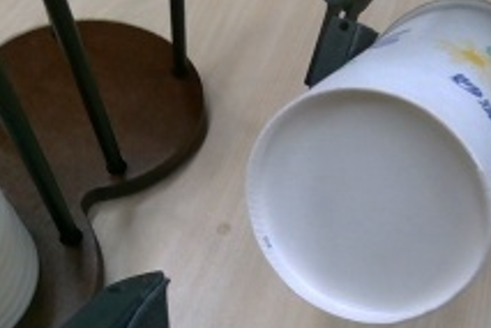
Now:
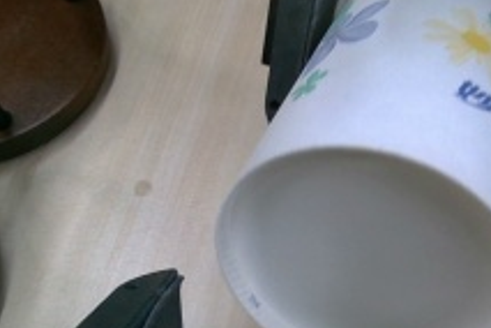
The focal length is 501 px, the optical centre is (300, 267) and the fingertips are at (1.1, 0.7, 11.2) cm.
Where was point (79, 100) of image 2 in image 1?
[178, 155]
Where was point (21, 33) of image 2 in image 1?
[138, 100]
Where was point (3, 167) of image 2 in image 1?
[113, 203]
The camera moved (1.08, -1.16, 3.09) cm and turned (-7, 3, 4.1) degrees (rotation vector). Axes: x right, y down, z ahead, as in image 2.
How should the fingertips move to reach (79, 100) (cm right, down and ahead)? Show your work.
Same point in image 1: (178, 155)
Lens distortion: small
Without the rotation = (178, 155) rotated by (7, -3, -4.1) degrees = (135, 97)
Parallax in x = 135 - 79 = 56 px
Pixels from centre = 135 - 300 = -165 px
Depth = (focal length * move right - pixels from centre * move ahead) / parallax = (501 * 1.08 - (-165) * 3.09) / 56 = (541.08 - (-509.85)) / 56 = 1050.93 / 56 = 18.8 cm
Right of the camera = (x - centre x) * depth / focal length = (79 - 300) * 18.8 / 501 = -8.3 cm
Down from the camera = (y - centre y) * depth / focal length = (100 - 267) * 18.8 / 501 = -6.3 cm
Offset = (right, down, depth) - fingertips = (-8.3, -6.3, 18.8) - (1.1, 0.7, 11.2) = (-9.4, -7.0, 7.6) cm
Between the fingers? no
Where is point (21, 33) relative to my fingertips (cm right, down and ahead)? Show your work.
Same point in image 1: (138, 100)
Lens distortion: small
Without the rotation = (138, 100) rotated by (7, -3, -4.1) degrees = (85, 39)
Parallax in x = 85 - 21 = 64 px
Pixels from centre = 85 - 300 = -215 px
Depth = (focal length * move right - pixels from centre * move ahead) / parallax = (501 * 1.08 - (-215) * 3.09) / 64 = (541.08 - (-664.35)) / 64 = 1205.43 / 64 = 18.8 cm
Right of the camera ≈ -10.6 cm
Down from the camera ≈ -8.9 cm
Offset = (right, down, depth) - fingertips = (-10.6, -8.9, 18.8) - (1.1, 0.7, 11.2) = (-11.7, -9.6, 7.6) cm
Between the fingers? no
